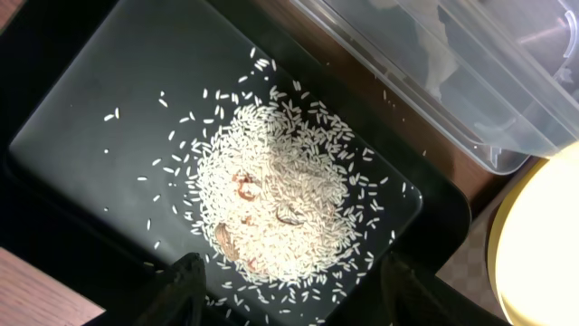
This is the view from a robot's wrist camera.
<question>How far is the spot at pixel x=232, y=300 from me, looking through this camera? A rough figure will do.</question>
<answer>Approximately 22 cm</answer>
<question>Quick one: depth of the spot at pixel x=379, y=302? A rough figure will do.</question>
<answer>Approximately 21 cm</answer>
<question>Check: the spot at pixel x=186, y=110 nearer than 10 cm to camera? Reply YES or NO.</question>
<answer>NO</answer>
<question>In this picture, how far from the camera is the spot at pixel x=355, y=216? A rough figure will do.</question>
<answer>Approximately 22 cm</answer>
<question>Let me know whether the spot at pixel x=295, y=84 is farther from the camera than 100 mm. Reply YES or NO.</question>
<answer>YES</answer>
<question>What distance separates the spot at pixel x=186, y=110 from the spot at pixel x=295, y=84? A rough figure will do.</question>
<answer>Approximately 7 cm</answer>
